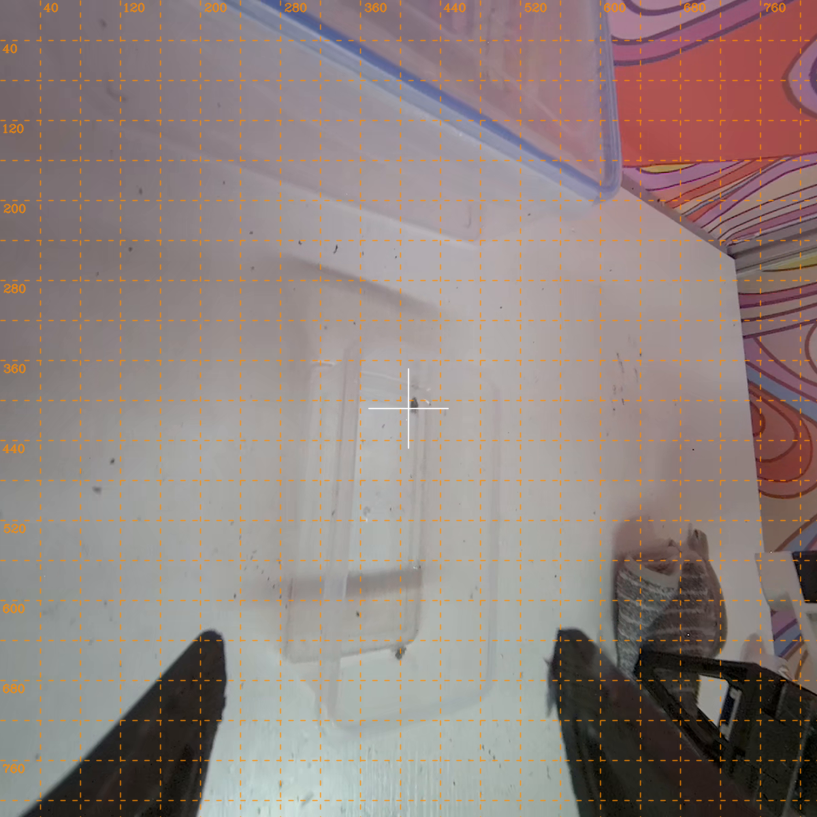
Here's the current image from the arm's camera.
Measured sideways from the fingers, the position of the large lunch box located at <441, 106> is 0.7 in right.
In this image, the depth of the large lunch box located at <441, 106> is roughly 6.2 in.
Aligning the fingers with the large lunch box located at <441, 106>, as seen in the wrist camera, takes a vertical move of 4.0 in up.
